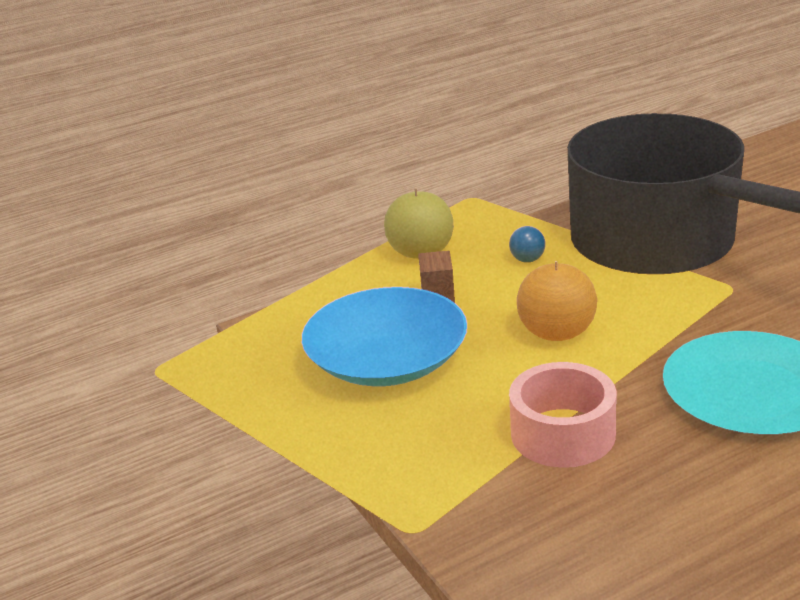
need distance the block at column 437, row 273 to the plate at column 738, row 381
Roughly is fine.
Roughly 0.3 meters
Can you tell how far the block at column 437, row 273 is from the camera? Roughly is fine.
Roughly 1.2 meters
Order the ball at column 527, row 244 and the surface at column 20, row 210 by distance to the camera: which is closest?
The ball at column 527, row 244
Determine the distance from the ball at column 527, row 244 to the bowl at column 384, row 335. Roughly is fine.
Roughly 0.2 meters
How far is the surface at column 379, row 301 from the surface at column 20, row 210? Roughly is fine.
Roughly 2.1 meters
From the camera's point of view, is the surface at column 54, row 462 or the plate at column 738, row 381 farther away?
The surface at column 54, row 462
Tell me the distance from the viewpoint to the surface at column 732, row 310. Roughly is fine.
Roughly 1.2 meters
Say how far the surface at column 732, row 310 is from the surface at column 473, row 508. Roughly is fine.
Roughly 0.4 meters
